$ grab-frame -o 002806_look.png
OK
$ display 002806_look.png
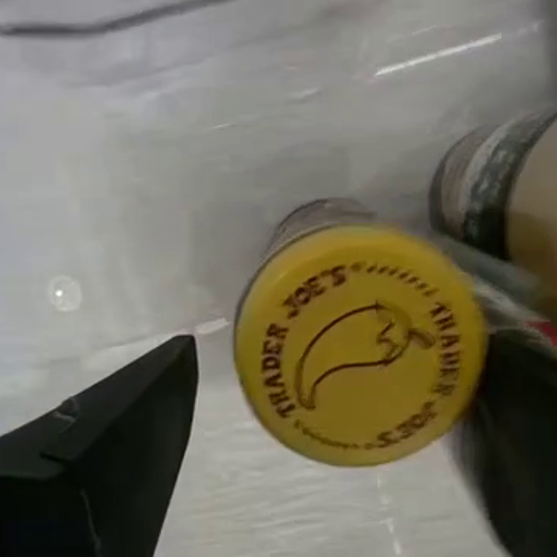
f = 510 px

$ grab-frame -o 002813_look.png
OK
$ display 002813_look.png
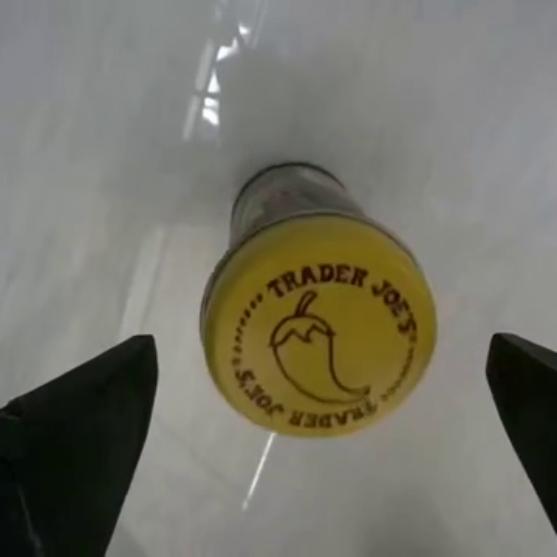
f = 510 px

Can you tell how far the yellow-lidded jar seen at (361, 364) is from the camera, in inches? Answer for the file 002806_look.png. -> approximately 3.8 inches
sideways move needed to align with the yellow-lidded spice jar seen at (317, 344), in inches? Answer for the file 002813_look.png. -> left: 0.2 inches
